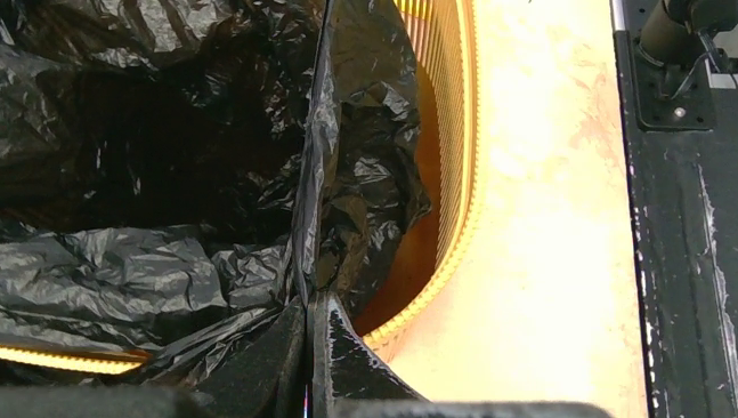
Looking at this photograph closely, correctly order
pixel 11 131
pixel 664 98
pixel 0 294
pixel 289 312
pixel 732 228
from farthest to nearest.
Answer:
pixel 664 98 → pixel 732 228 → pixel 11 131 → pixel 0 294 → pixel 289 312

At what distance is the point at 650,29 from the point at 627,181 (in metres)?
0.161

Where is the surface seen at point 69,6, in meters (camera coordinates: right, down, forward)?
(-0.155, -0.105, 0.246)

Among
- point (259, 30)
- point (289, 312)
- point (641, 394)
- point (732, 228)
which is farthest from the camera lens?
point (732, 228)

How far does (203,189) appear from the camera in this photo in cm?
35.7

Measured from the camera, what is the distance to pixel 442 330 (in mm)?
445

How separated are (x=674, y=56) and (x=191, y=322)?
544 millimetres

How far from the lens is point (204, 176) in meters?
0.354

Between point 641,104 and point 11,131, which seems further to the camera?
point 641,104

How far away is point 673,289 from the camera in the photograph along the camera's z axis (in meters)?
0.445

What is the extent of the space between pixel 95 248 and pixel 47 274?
0.060 feet

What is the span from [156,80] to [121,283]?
0.525 ft

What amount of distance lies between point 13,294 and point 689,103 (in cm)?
58.3

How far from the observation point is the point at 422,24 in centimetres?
27.6

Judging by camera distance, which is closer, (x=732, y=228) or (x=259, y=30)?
(x=259, y=30)

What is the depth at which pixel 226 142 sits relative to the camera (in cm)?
35.0

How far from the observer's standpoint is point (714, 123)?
50.2 cm

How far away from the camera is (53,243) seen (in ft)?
0.577

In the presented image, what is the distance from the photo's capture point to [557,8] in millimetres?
587

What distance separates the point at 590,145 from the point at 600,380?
0.758 feet

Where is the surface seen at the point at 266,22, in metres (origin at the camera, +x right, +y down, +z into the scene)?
(-0.063, -0.113, 0.297)

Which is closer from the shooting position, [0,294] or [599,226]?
[0,294]

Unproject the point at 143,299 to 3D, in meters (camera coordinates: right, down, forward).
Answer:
(-0.080, 0.032, 0.168)
